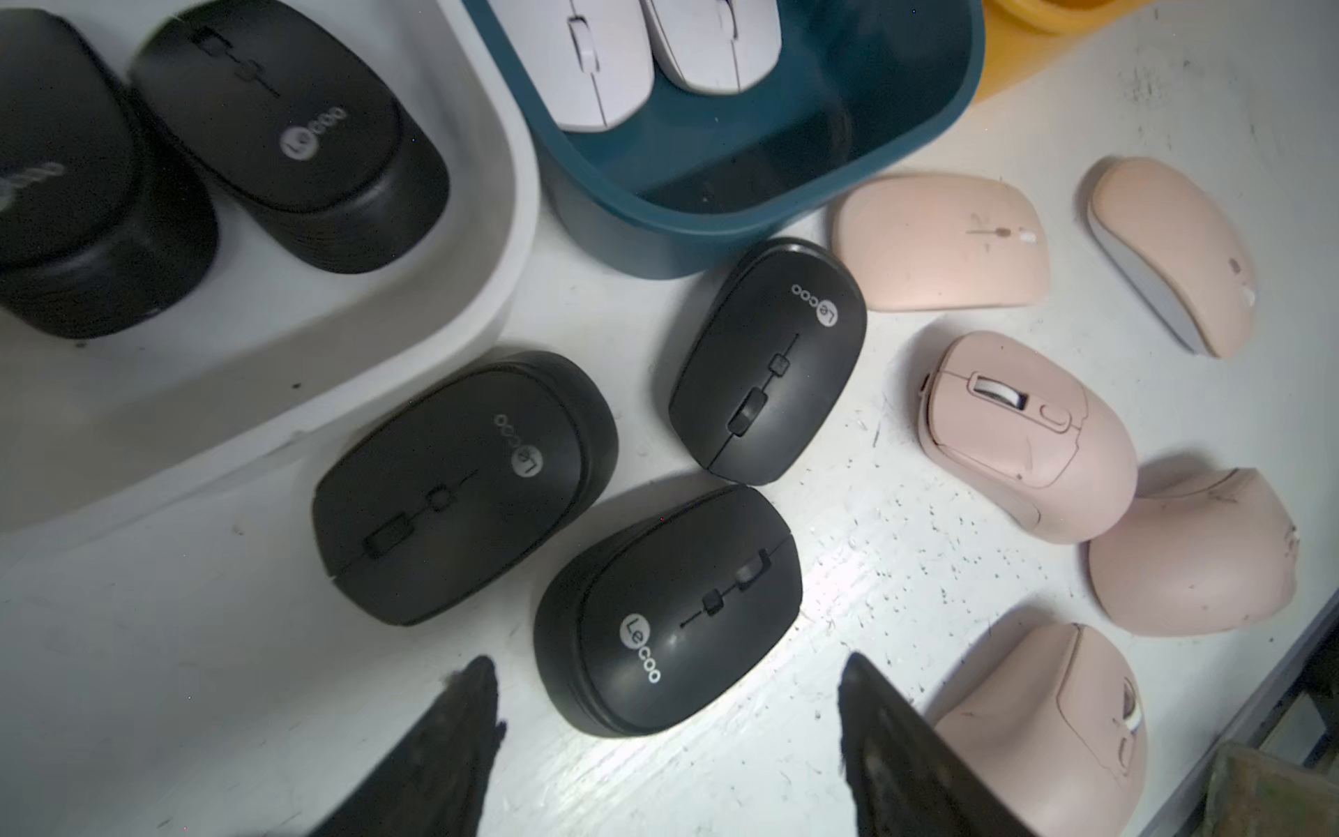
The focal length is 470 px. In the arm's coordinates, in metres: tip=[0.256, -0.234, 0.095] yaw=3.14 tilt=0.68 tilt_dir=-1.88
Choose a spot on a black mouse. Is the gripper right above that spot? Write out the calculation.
Black mouse: pixel (651, 617)
Spot straight below the gripper: (625, 612)
Gap right in the picture ≈ 0.008 m
Gap up in the picture ≈ -0.002 m
Picture right, in the arm's axes = (cos(yaw), sin(yaw)) = (cos(3.14), sin(3.14)) = (-1.000, 0.002)
Picture up, in the arm's axes = (-sin(yaw), cos(yaw)) = (-0.002, -1.000)
Move = gap right × picture right + gap up × picture up = 0.008 × (-1.000, 0.002) + (-0.002) × (-0.002, -1.000) = (-0.008, 0.002) m
New position = tip + move = (0.256, -0.234) + (-0.008, 0.002) = (0.248, -0.232) m
Distance to move = √((-0.008)² + 0.002²) = 0.008 m
Lined up (within 0.02 m)? 0.008 < 0.02, so yes
